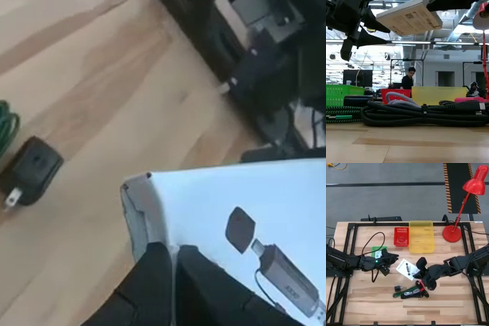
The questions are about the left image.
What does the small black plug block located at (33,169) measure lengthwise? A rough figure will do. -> approx. 5 cm
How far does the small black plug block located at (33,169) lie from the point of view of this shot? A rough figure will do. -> approx. 28 cm
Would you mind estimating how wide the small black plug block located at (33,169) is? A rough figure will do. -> approx. 3 cm
